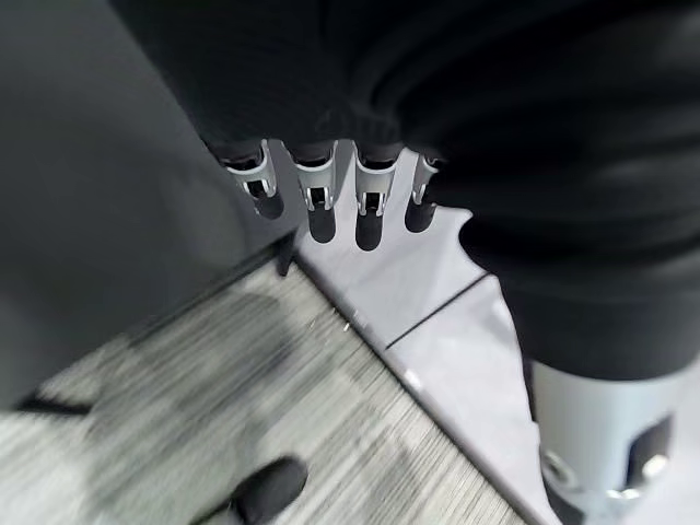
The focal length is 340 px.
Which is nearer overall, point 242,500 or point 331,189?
point 331,189

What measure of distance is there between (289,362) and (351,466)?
9.21 inches

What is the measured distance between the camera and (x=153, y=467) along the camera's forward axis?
556 mm

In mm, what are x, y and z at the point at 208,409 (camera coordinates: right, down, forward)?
(-269, 230, 617)

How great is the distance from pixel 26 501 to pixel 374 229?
0.670 metres

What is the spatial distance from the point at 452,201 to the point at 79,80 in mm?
203

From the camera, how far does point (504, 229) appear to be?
6.5cm

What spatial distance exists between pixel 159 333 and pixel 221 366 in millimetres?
128

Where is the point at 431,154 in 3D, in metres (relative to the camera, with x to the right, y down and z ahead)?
(0.015, -0.026, 0.070)

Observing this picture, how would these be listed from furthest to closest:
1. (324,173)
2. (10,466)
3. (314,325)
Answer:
(314,325) → (10,466) → (324,173)

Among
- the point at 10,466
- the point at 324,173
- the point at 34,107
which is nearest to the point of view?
the point at 324,173

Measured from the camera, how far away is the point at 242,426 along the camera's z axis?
2.058 feet

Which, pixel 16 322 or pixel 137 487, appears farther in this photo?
pixel 137 487

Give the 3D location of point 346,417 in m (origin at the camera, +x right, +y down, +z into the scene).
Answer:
(-0.024, 0.275, 0.697)

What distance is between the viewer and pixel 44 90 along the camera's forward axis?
0.162m

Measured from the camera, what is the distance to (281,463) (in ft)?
1.991

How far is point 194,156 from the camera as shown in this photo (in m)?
0.245

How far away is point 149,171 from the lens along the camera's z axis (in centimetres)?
23.0

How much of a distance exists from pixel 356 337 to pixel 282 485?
0.313 meters

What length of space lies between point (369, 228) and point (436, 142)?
0.362 feet

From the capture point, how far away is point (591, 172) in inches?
1.81

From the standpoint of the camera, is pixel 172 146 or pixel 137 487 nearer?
pixel 172 146

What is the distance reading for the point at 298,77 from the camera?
64 mm
